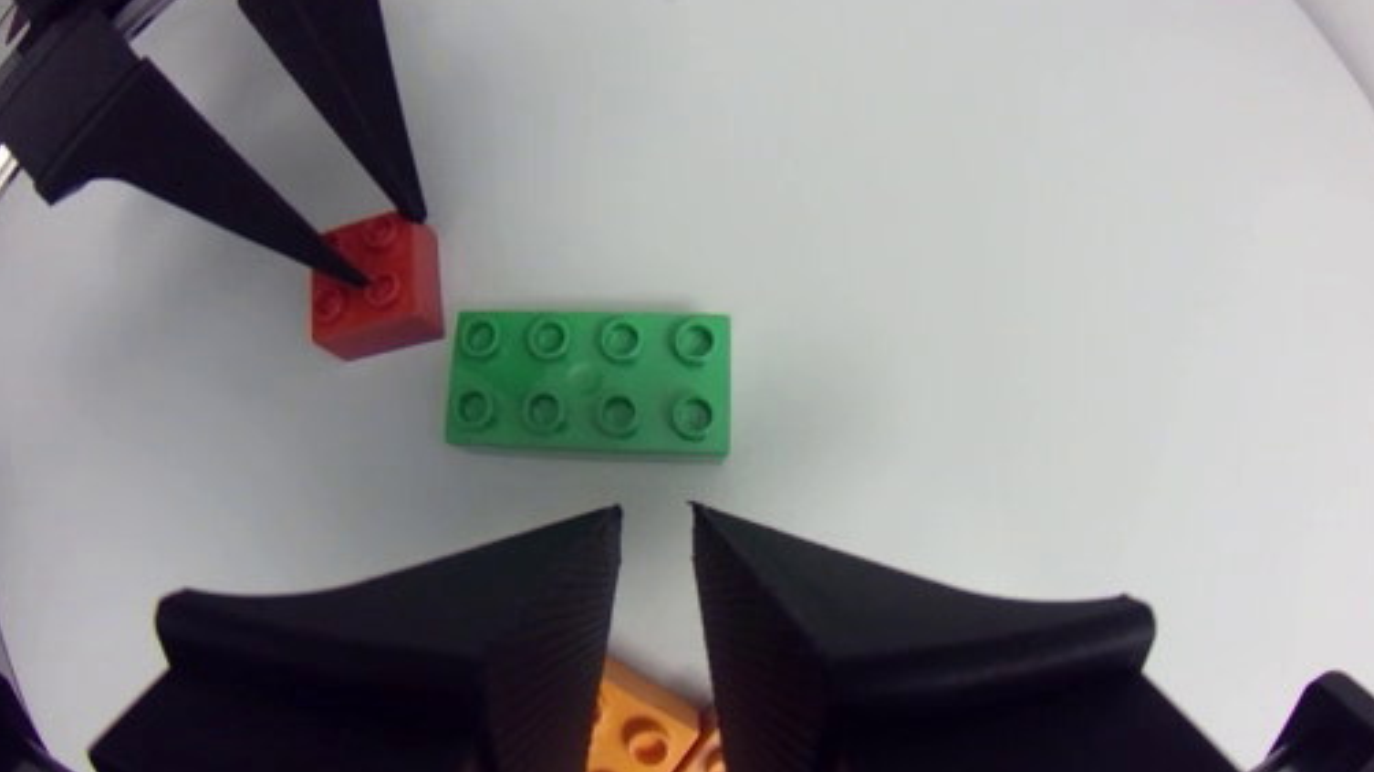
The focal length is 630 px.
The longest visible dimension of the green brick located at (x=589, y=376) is 6.3 cm.
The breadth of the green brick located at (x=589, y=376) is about 3.1 cm.
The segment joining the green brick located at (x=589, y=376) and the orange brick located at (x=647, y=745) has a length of 8.3 cm.
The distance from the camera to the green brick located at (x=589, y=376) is 13.5 cm.
